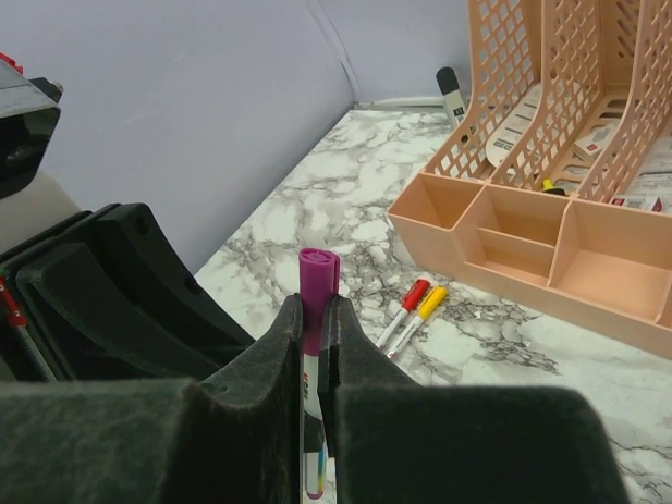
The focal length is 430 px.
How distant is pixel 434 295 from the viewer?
0.45 metres

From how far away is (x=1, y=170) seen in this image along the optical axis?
13.9cm

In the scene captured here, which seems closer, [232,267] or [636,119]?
[636,119]

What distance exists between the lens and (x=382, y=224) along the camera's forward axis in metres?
0.57

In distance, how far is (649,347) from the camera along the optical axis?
32.3 cm

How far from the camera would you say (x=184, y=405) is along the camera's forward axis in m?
0.03

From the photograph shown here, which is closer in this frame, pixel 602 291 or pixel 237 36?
pixel 602 291

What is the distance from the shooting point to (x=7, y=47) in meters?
0.52

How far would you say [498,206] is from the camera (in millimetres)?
412

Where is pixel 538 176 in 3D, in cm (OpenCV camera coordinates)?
(22.3, -8.3, 47.0)

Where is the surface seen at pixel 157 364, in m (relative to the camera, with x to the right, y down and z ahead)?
(-0.064, 0.040, 0.152)

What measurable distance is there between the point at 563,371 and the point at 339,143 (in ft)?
1.80

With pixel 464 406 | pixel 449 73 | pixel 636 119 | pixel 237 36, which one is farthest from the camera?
pixel 237 36

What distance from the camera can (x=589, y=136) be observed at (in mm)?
477

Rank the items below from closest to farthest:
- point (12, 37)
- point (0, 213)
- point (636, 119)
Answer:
1. point (0, 213)
2. point (636, 119)
3. point (12, 37)

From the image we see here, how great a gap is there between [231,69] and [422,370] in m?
0.56

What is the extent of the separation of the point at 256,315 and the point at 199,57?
0.41m

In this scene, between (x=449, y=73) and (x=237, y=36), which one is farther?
(x=237, y=36)

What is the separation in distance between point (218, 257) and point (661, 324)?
1.950 ft

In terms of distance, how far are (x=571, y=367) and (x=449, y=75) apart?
457 millimetres

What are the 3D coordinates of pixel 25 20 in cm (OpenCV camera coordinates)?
(-37.9, -28.3, 52.1)

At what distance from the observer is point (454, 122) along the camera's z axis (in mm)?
582

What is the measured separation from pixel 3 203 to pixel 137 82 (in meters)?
0.54
